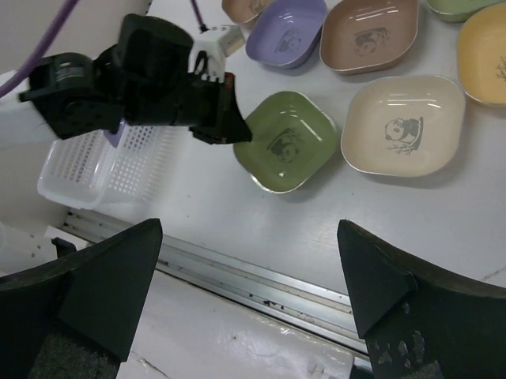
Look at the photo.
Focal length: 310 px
If you read the photo like a line of Hebrew text, does the yellow plate at <482, 37> come after or before the middle?
before
If the yellow plate at <482, 37> were dragged vertically to the bottom of the photo, would the bottom-left quarter contain it?
no
Is the strip of image to the left of the cream plate at <405, 120> wider than the strip to its right?
yes
